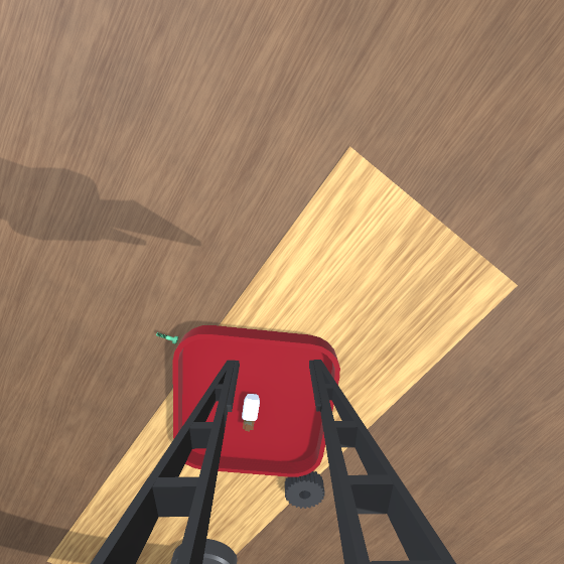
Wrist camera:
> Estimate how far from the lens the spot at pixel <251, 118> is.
It's about 25 cm away.
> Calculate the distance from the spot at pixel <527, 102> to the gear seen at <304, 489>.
It comes to 44 cm.
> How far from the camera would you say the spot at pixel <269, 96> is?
Looks like 24 cm.
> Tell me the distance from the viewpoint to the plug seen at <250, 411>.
33 cm, roughly.
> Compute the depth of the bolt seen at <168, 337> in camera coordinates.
The bolt seen at <168, 337> sits about 31 cm away.
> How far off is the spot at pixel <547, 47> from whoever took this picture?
Close to 23 cm.
